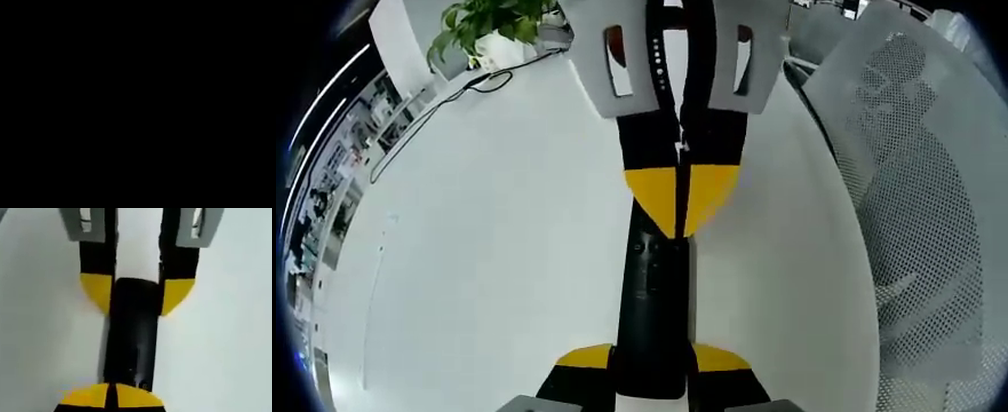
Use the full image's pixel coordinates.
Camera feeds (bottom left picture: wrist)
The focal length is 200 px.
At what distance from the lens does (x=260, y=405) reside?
0.17 metres

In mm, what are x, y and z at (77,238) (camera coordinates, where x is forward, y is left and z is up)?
(105, 32, 40)

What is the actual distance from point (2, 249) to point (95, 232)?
136mm

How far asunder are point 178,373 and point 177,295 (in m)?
0.07

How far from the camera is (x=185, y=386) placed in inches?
6.52

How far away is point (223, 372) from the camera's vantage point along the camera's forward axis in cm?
17.4

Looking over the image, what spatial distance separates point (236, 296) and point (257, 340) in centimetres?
5.4

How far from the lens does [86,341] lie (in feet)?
0.53

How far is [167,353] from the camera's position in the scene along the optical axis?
171mm

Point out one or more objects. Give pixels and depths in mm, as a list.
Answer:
- remote (130, 336): 156 mm

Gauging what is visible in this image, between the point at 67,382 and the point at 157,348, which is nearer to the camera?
the point at 67,382

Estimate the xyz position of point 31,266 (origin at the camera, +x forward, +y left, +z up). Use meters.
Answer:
(0.172, 0.100, 0.040)

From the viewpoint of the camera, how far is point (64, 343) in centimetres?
15.9

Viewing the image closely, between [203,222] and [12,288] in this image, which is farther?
[12,288]

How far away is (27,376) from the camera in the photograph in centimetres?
14.6

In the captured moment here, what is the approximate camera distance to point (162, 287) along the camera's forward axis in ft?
0.47

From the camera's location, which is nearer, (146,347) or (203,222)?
(203,222)

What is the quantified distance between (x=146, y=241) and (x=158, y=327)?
88 mm
